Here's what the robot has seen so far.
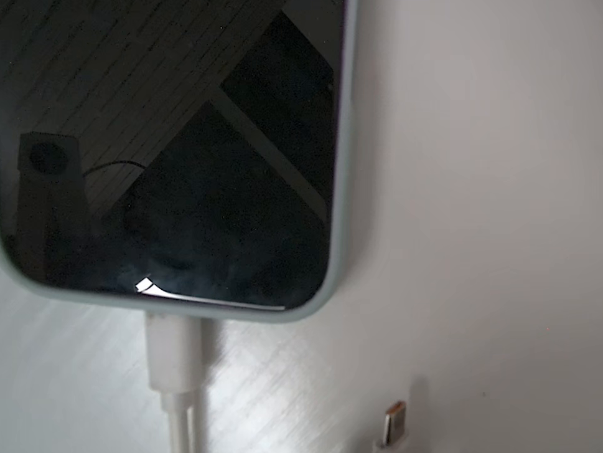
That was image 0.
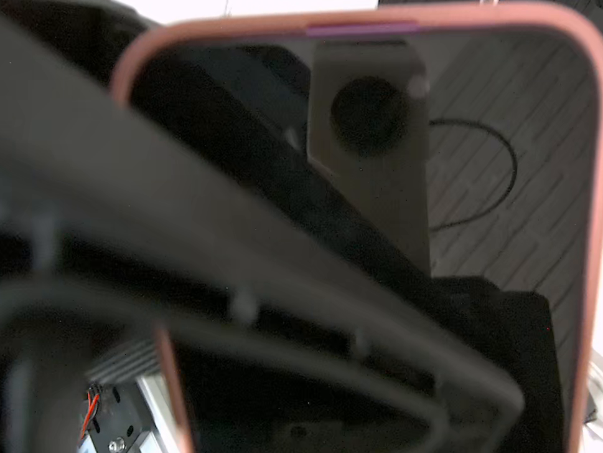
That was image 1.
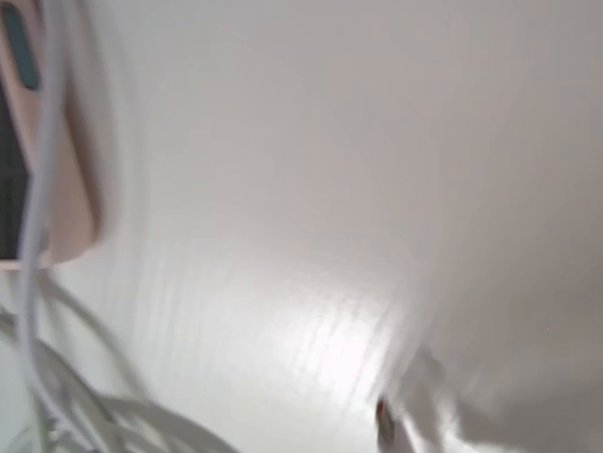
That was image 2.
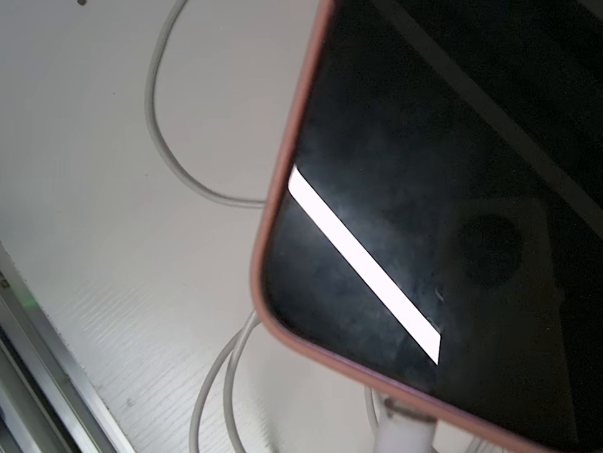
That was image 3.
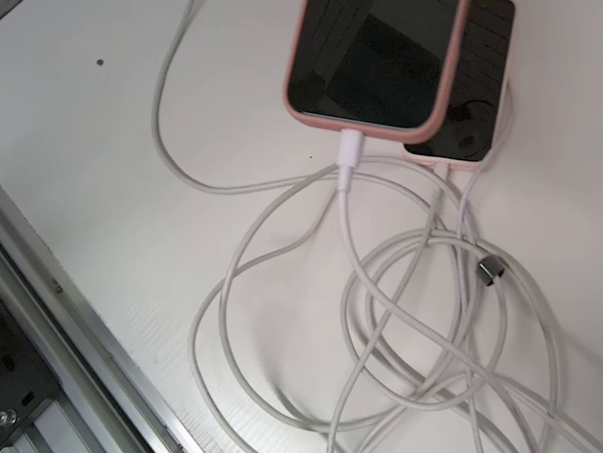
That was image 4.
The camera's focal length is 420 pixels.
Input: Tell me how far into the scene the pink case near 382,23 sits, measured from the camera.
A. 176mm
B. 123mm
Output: A.
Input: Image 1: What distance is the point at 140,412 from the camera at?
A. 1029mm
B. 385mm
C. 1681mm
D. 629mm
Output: B.
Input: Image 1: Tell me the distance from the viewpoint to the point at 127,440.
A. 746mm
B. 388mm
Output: B.
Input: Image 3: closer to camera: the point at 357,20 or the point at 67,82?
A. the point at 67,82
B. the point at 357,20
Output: B.
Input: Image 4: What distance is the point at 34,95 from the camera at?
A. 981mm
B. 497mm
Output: B.
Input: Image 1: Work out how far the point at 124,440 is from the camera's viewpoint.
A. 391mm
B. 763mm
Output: A.
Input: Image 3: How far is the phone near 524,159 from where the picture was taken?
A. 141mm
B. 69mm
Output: B.
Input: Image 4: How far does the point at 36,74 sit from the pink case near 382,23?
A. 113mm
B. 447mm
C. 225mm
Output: B.
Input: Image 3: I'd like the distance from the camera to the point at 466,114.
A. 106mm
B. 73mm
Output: B.
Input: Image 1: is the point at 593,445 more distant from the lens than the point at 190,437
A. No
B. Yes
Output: B.
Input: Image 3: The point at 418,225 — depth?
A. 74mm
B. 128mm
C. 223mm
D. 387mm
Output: A.
